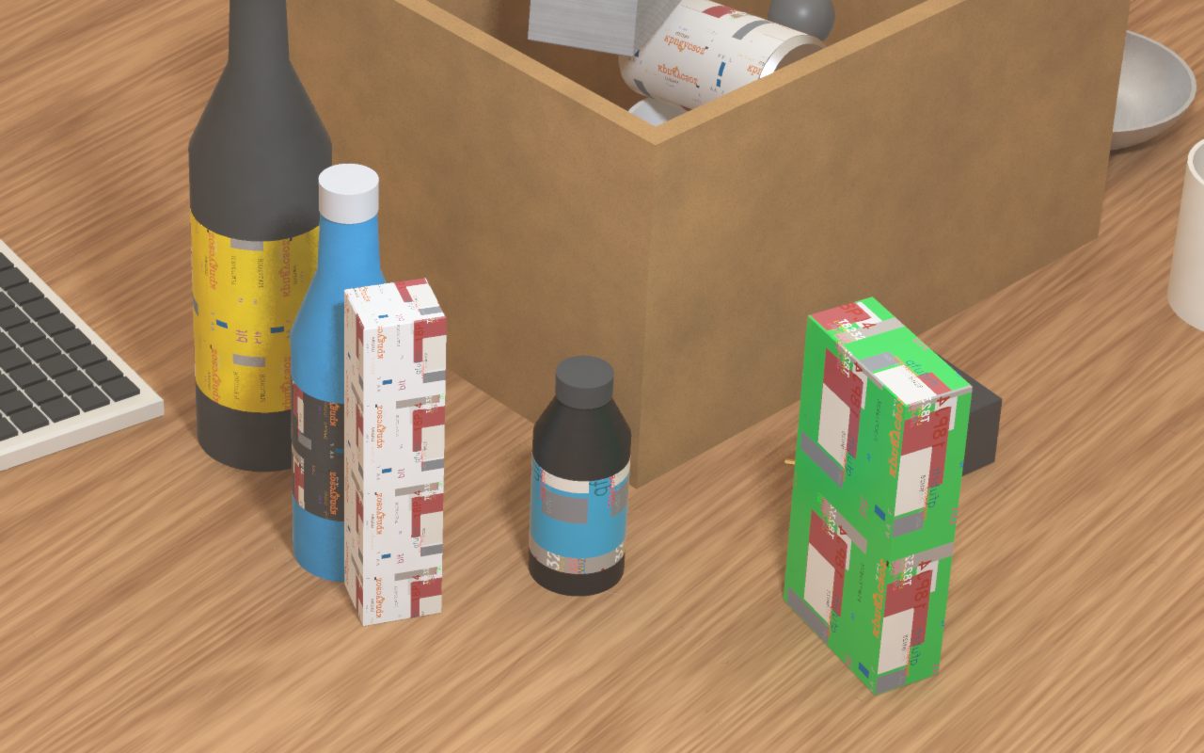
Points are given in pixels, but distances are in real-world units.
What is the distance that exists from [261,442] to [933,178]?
16.32 inches

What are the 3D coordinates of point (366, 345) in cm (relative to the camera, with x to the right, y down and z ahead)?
(-11.6, -1.5, 176.6)

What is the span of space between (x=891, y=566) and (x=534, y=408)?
30.2 cm

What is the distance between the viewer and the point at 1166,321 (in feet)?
7.01

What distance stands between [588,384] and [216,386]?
0.23m

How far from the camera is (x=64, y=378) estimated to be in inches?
79.19

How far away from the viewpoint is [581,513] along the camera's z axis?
1.86 metres

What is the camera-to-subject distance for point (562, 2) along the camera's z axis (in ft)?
6.60

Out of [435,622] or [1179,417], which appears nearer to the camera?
[435,622]

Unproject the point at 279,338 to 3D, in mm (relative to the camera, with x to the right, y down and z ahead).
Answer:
(-173, -20, 1927)

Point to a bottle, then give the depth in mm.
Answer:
(579,483), 1852 mm

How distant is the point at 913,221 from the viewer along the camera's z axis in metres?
2.06

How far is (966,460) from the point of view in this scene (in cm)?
199.1

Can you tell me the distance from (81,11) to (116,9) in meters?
0.02

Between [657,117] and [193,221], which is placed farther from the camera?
[657,117]

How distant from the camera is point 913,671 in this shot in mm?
1840

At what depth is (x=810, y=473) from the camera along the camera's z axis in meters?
1.83
